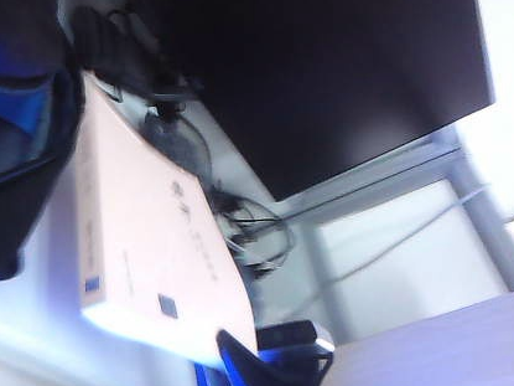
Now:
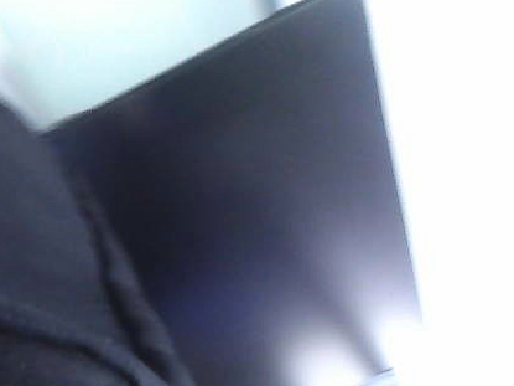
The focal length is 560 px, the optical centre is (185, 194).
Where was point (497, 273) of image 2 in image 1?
out of view
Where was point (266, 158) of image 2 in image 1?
out of view
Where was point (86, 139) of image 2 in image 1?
out of view
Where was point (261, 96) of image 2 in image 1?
out of view
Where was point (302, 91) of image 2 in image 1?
out of view
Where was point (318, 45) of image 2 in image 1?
out of view
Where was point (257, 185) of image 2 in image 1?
out of view
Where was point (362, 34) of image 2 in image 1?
out of view
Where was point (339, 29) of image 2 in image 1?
out of view
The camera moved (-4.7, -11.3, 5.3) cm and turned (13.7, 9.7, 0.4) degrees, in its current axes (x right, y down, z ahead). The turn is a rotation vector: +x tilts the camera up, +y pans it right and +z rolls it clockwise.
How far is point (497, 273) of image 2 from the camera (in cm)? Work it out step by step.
Match in image 1: out of view, so can't triangulate
Depth by eye ≈ 78.8 cm
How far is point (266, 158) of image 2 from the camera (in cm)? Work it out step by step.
Match in image 1: out of view, so can't triangulate
Depth by eye ≈ 50.8 cm
